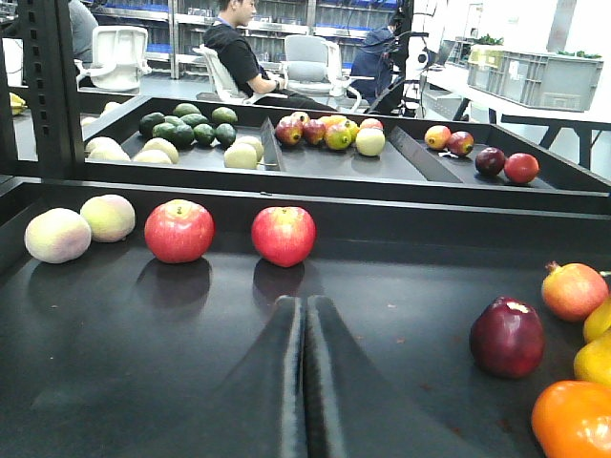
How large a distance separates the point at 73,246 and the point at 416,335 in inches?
19.10

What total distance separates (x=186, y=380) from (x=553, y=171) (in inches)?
42.45

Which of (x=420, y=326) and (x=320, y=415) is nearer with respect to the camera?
(x=320, y=415)

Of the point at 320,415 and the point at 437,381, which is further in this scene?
the point at 437,381

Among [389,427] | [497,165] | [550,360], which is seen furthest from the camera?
[497,165]

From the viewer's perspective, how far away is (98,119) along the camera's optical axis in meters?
1.194

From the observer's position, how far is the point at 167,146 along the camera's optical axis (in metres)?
1.052

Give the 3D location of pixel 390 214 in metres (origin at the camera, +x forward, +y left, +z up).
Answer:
(0.839, -0.156, 0.001)

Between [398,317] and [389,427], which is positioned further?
[398,317]

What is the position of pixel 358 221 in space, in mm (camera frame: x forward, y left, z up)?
(843, -99, -13)

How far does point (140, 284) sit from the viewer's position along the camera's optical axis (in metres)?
0.655

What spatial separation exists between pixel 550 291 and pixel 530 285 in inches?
4.25

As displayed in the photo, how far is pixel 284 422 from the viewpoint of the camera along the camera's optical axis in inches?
2.60

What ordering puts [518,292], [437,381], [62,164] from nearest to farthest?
[437,381] < [518,292] < [62,164]

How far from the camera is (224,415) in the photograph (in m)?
0.067

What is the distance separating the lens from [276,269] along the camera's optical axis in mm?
733

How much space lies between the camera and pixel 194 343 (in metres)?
0.549

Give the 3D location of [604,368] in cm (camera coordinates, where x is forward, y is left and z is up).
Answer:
(48.7, -31.0, -15.8)

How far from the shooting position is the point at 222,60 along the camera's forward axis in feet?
8.659

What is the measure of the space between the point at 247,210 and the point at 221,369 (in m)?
0.353

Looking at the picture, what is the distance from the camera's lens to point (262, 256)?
770 mm

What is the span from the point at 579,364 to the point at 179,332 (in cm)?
45.2

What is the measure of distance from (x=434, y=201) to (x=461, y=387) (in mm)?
493
